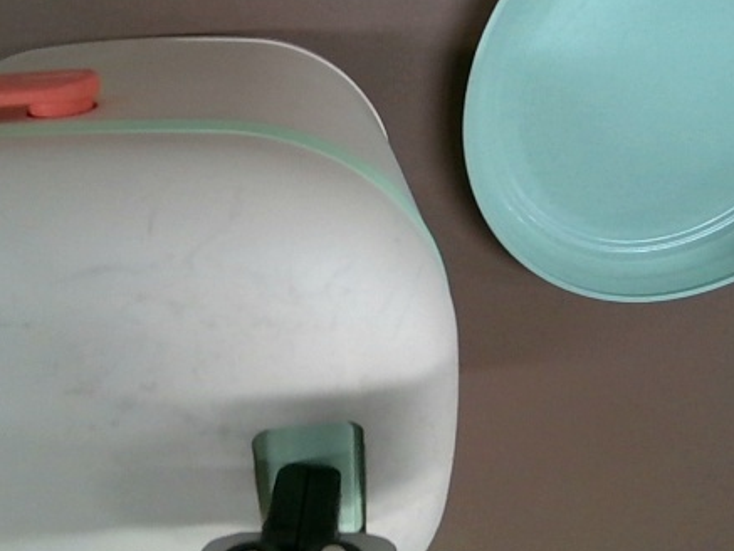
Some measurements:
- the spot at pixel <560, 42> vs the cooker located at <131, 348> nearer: the cooker located at <131, 348>
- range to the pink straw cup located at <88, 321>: no pink straw cup in view
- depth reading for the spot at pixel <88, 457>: 14.5 cm
